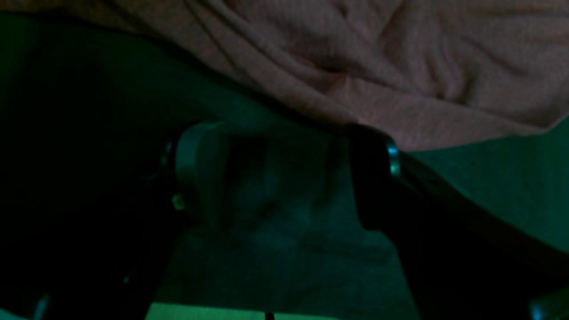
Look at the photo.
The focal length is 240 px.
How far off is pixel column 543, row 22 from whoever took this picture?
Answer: Estimated at 12.3 cm.
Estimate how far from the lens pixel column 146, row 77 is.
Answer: The depth is 10.4 cm.
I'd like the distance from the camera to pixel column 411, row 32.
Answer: Looks like 11.3 cm.
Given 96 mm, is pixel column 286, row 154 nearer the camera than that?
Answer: no
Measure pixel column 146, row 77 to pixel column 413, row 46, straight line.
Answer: Roughly 12.2 cm in a straight line.
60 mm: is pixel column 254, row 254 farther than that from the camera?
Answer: yes
